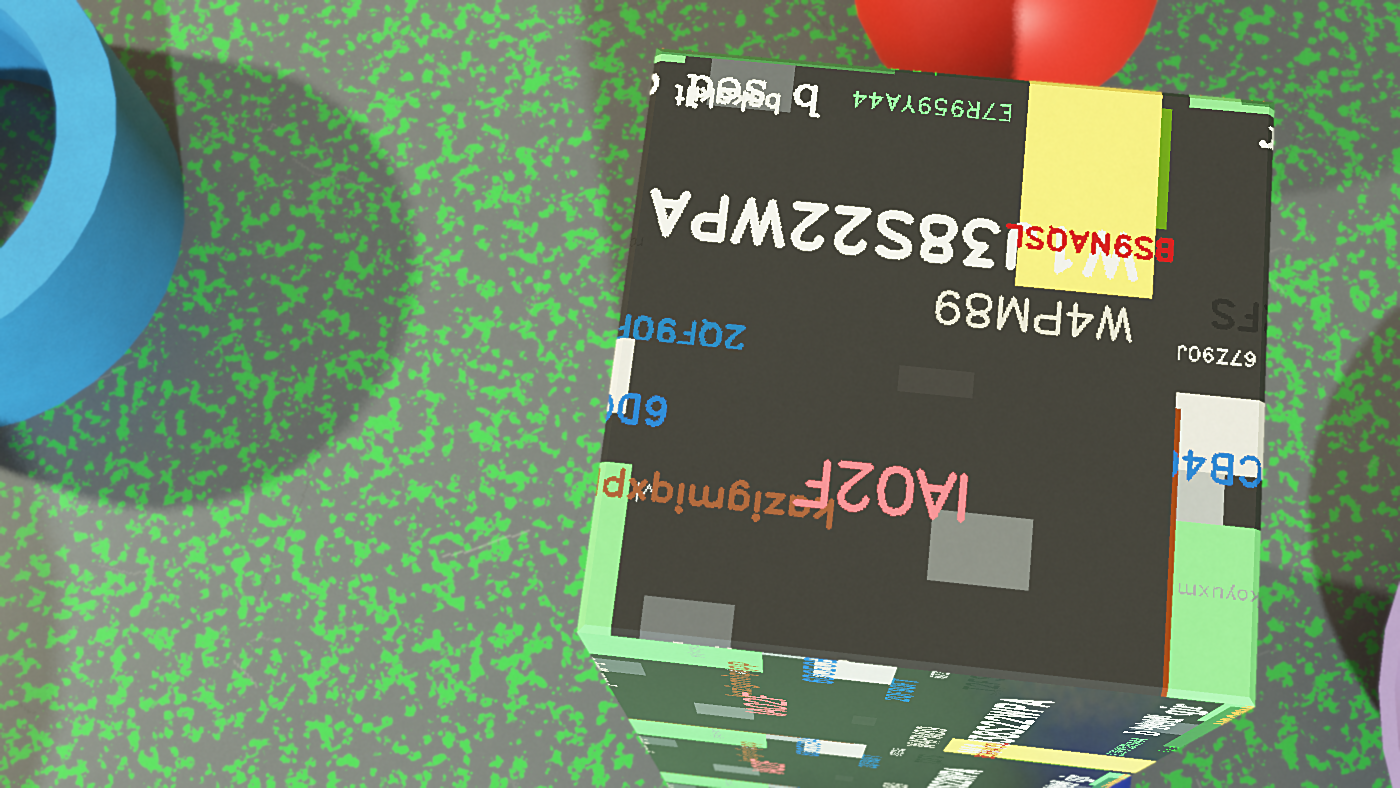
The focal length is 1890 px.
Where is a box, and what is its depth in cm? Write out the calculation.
Position in the image: (932, 428)
Opposite edges: (607, 412), (1262, 470)
Span in pixels = √((1262 − 607)² + (470 − 412)²) = 658 px
Physical span ≈ 7.2 cm
Depth = focal length × physical span ÷ span in pixels = 1890 × 7.2 ÷ 658 = 20.7 cm
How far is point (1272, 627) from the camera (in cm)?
40.3
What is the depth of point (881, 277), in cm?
21.4
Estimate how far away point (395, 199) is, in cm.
43.9
